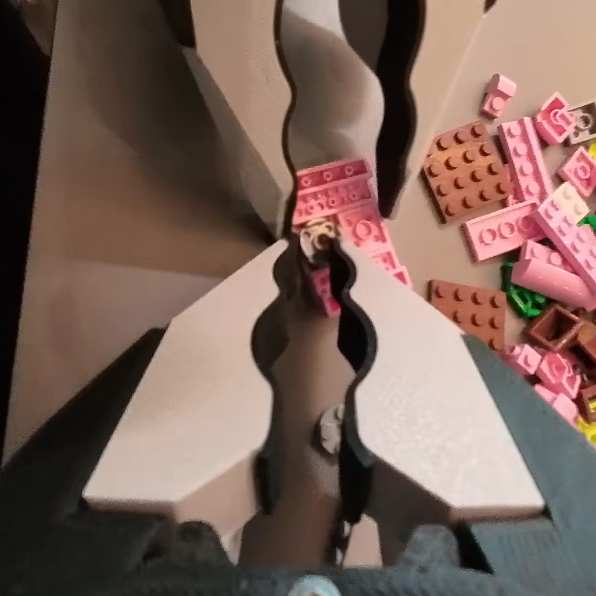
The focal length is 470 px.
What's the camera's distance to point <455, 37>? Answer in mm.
The camera is 118 millimetres from point <455, 37>.
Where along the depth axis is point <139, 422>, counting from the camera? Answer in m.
It's roughly 0.077 metres from the lens.
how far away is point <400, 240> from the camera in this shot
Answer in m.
0.169 metres, roughly.
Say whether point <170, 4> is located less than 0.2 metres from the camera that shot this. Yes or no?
yes
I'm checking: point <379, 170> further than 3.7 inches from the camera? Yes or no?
yes
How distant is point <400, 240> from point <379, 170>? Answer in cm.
My estimate is 3.2 centimetres.
